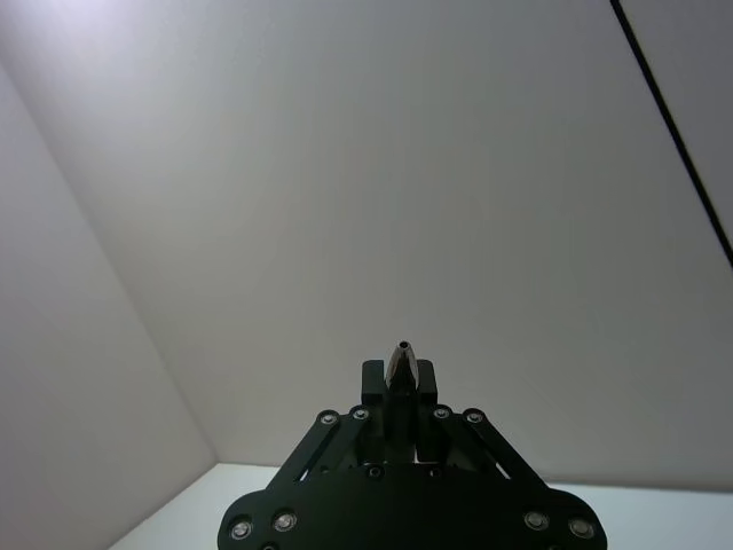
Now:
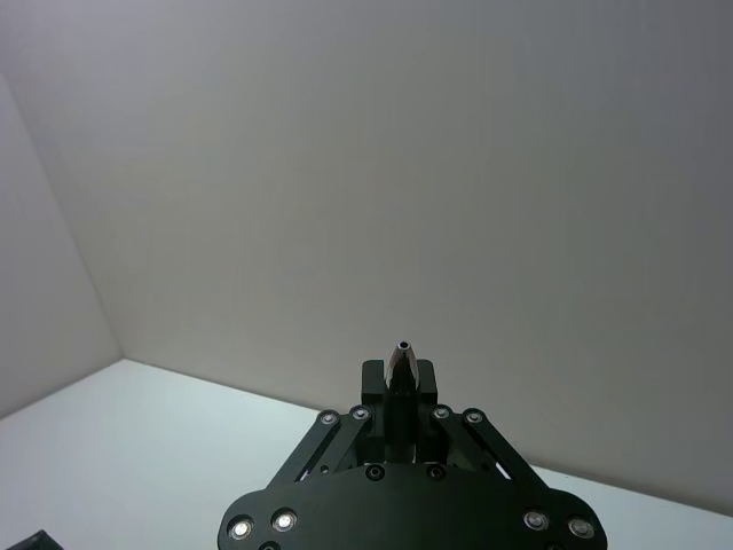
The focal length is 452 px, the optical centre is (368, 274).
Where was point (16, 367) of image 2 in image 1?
[129, 485]
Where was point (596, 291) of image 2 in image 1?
[600, 312]
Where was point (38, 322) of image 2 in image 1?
[142, 441]
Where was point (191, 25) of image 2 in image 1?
[234, 173]
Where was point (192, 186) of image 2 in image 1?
[254, 296]
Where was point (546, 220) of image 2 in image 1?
[541, 262]
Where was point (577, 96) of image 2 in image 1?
[534, 163]
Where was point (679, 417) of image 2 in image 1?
[713, 411]
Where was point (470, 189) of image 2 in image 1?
[473, 251]
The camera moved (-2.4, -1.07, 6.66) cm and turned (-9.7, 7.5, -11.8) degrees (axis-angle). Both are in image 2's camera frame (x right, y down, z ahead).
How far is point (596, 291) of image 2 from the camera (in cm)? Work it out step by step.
Match in image 1: (600, 312)
Lens distortion: small
With the camera's turn undone = (600, 312) rotated by (9.7, -7.5, 11.8) degrees = (524, 274)
Disparity in x = 524 - 596 = -72 px
Pixels from centre = 524 - 368 = 156 px
Depth = (focal length * move right - pixels from centre * move ahead) / disparity = (452 * (-2.4) - 156 * 6.66) / (-72) = (-1084.8 - 1038.96) / (-72) = -2123.76 / (-72) = 29.5 cm
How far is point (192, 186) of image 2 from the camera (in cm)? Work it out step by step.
Match in image 1: (254, 296)
Lens distortion: small
With the camera's turn undone = (254, 296) rotated by (9.7, -7.5, 11.8) degrees = (193, 187)
Disparity in x = 193 - 192 = 1 px, too small to triangulate
Estimated depth ≈ 52.9 cm
